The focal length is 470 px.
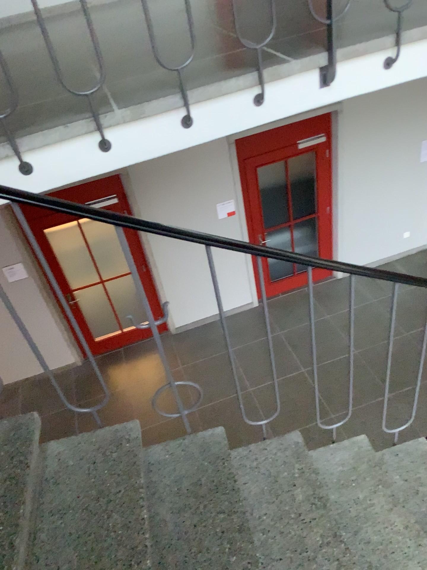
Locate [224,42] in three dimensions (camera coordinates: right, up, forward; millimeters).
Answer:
(56, 1085, 2156)

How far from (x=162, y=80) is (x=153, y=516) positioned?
5.30ft

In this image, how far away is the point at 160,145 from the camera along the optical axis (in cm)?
179

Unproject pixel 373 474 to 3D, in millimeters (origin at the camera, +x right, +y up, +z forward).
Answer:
(646, -781, 1881)

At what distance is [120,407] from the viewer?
1.62m

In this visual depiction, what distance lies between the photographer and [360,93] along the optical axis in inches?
75.6

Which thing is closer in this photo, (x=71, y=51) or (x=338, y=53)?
(x=338, y=53)

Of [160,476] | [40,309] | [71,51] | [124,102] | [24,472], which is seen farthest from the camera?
[71,51]

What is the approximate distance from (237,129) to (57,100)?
720 millimetres

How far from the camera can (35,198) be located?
3.85ft

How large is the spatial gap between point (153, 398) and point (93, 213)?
73 centimetres

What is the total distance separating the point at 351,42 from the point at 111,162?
1.14 meters

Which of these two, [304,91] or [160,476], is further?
[304,91]

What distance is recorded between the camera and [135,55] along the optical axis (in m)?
2.36

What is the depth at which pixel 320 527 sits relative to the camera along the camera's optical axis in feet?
5.13

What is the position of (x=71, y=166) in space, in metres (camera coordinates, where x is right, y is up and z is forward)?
(-0.51, 0.41, 1.71)

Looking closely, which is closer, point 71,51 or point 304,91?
point 304,91

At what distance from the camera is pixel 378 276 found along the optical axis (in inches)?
60.2

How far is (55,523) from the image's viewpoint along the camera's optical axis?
136 centimetres

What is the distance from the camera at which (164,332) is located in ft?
4.80

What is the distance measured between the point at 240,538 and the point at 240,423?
0.44 metres

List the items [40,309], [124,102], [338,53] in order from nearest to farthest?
1. [40,309]
2. [124,102]
3. [338,53]

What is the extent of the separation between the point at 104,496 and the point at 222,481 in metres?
0.39
